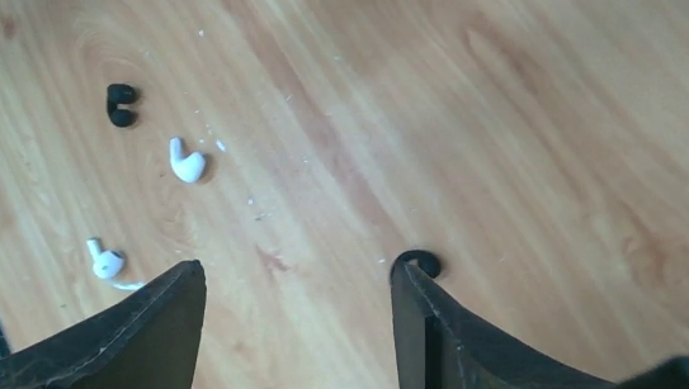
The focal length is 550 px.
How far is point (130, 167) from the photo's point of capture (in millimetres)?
336

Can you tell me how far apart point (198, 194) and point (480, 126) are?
163 millimetres

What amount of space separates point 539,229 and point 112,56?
277 mm

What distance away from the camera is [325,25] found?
300 mm

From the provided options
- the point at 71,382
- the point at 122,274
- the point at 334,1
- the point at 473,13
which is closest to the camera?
the point at 71,382

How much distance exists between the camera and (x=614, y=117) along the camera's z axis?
0.832ft

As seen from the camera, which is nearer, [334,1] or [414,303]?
[414,303]

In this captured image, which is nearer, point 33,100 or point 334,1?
point 334,1

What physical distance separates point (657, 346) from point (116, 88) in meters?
0.319

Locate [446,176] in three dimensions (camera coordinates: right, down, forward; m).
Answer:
(0.050, -0.009, 0.275)

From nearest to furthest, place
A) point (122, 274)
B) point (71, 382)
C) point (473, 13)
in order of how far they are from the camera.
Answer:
point (71, 382) < point (473, 13) < point (122, 274)

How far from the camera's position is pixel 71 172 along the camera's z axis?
35.0cm

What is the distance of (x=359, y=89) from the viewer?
29.2cm

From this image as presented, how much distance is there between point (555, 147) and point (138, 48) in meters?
0.251

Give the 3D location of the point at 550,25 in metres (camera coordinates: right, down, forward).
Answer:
(0.097, -0.079, 0.265)

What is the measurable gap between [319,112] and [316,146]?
0.019 metres

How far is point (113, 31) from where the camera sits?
0.346m

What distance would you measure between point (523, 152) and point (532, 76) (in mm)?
36

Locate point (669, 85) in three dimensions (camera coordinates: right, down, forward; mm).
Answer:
(142, -48, 248)

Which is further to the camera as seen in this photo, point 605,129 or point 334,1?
point 334,1

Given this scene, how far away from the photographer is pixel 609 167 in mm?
253

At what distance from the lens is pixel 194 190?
0.320 meters

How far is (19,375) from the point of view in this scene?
71 mm
